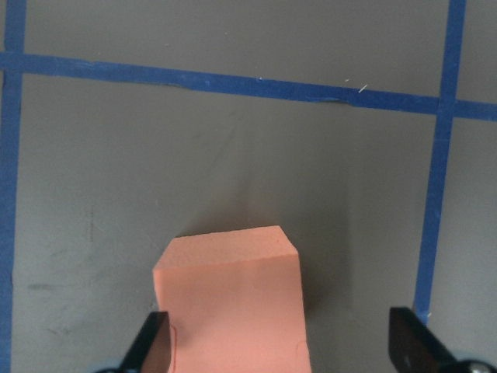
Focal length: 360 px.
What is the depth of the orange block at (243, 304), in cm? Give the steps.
Actual size ≈ 5.4 cm
Endpoints: (169, 312), (301, 298)
Apparent size = √((301 - 169)² + (312 - 298)²) = 133 px
Depth = focal length × actual size / apparent size = 360 × 5.4 / 133 = 14.6 cm
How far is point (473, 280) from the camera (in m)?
0.214
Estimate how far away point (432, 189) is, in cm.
20.7
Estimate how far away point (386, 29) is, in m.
0.196
